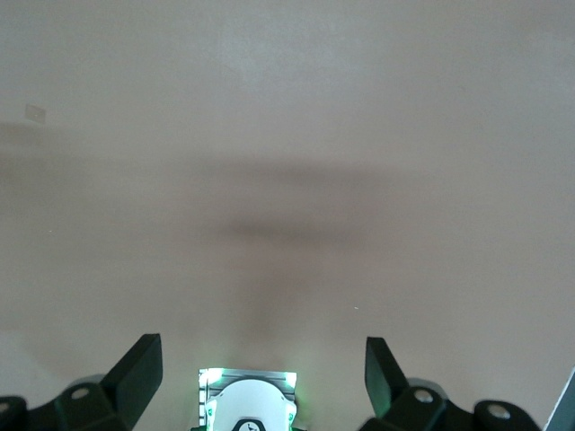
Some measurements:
Not the pixel distance, the real one: how far is pixel (67, 142) from pixel (352, 63)? Measure in m. Format: JSON Answer: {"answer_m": 0.458}
How far is pixel (352, 63) from me, looking through this camera? Measure in m. Format: JSON Answer: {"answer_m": 0.517}
For pixel (367, 372) and pixel (340, 174), which is farther from the camera? Format: JSON Answer: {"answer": "pixel (340, 174)"}
Tell me how far into the scene pixel (67, 142) sits, measured from the camera. Measure in m. Format: JSON Answer: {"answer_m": 0.543}
What depth would a depth sensor at the camera report for pixel (78, 162)? Measure in m. Format: JSON Answer: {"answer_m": 0.554}
I'd like the distance from the camera to pixel (188, 189). Measure in m. Format: JSON Answer: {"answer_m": 0.574}
